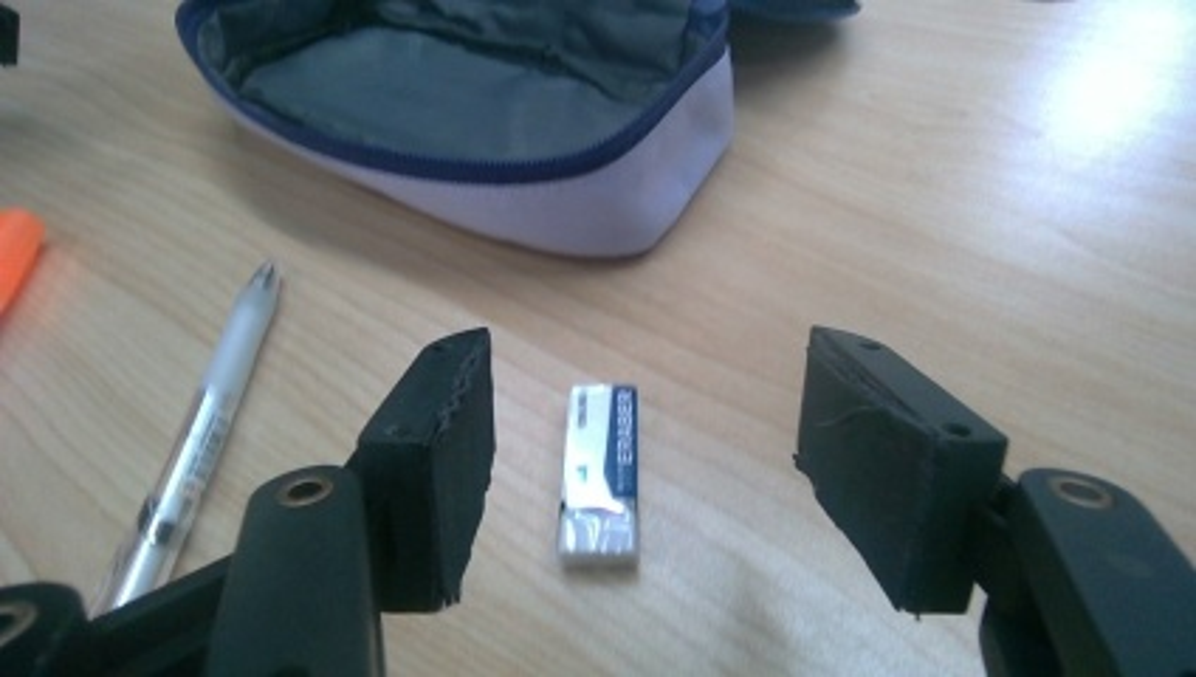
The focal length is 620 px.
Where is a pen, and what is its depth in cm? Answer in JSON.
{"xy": [204, 424], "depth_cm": 16.4}
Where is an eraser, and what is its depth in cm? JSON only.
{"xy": [602, 475], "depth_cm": 14.2}
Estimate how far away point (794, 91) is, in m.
0.253
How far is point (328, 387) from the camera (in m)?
0.179
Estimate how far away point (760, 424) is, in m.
0.159
